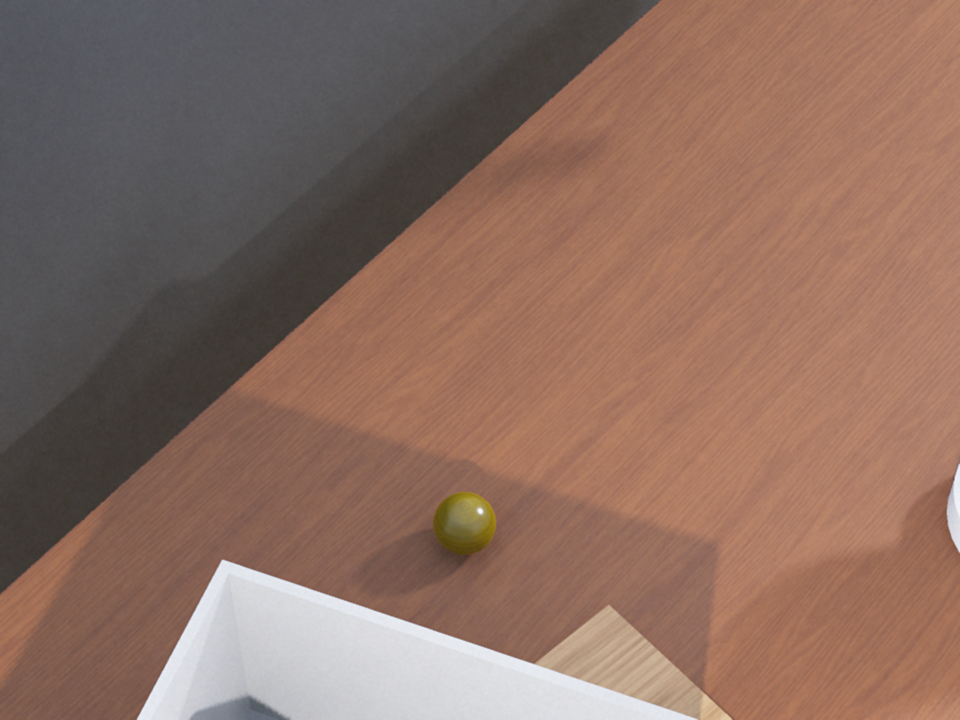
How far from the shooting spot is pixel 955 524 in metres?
1.50

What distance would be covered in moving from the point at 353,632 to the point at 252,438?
304 millimetres

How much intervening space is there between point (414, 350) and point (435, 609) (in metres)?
0.22

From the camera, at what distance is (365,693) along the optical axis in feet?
4.41

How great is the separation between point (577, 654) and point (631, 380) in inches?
9.18

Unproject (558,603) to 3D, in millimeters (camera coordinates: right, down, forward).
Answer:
(53, 164, 1480)

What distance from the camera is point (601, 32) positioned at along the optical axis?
7.260 feet

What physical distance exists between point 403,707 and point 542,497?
0.24 metres

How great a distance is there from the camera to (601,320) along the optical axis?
1628mm

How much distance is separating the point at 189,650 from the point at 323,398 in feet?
1.16

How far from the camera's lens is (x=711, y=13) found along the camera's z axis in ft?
5.99

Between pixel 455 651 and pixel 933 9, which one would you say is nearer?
pixel 455 651

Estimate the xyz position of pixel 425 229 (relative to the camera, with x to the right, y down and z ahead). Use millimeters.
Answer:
(-42, -100, 1681)

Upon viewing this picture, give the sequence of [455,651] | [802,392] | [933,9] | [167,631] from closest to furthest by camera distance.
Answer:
[455,651] → [167,631] → [802,392] → [933,9]

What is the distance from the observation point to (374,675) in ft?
4.34

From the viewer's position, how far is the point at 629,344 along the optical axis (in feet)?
5.30

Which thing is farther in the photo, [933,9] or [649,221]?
[933,9]

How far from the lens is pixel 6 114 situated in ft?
4.98

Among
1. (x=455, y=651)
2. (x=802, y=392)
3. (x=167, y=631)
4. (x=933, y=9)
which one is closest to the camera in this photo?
(x=455, y=651)

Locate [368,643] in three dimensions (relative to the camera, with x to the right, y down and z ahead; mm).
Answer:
(-66, 167, 1294)

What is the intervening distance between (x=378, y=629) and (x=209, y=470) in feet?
1.02

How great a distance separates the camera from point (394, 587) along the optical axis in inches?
58.55

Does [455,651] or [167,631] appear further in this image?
[167,631]
